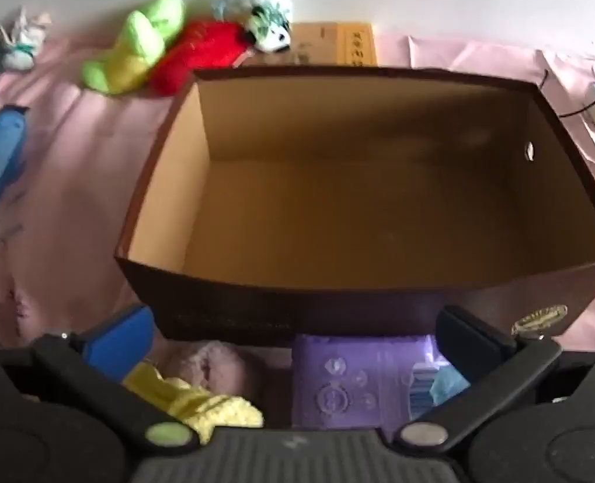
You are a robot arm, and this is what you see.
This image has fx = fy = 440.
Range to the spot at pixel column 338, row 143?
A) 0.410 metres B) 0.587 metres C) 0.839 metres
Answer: A) 0.410 metres
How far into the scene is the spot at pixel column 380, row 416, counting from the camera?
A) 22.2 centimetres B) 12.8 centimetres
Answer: A) 22.2 centimetres
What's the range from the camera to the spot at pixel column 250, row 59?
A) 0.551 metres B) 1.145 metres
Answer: A) 0.551 metres
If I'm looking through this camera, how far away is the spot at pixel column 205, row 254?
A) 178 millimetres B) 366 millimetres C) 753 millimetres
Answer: B) 366 millimetres
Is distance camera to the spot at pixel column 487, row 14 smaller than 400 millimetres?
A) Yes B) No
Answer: B) No
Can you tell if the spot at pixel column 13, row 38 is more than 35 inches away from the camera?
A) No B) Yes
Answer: A) No
